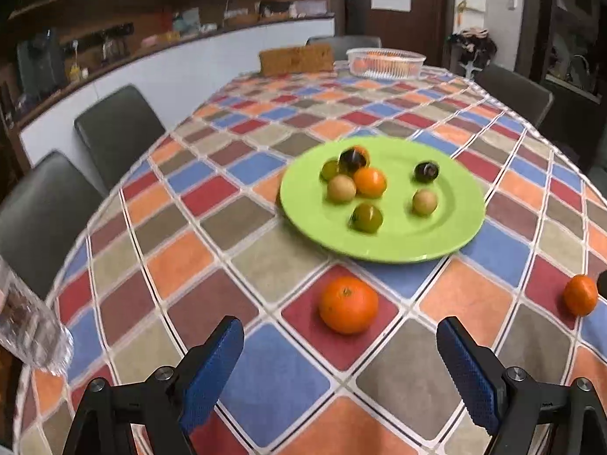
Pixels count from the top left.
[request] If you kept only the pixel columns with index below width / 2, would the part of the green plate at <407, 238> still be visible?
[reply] no
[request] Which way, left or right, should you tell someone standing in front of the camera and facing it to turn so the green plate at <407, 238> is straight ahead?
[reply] left
